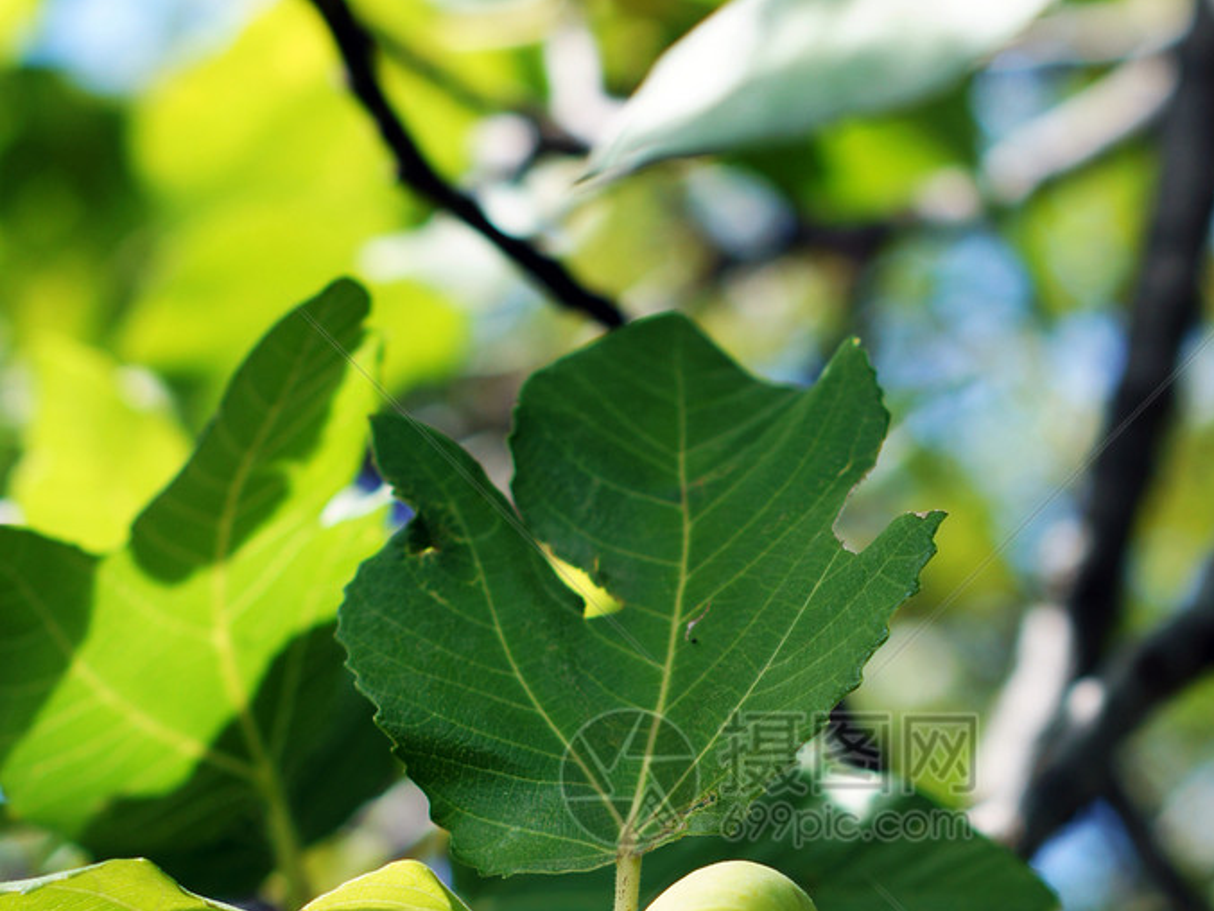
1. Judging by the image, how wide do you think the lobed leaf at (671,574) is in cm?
8.0
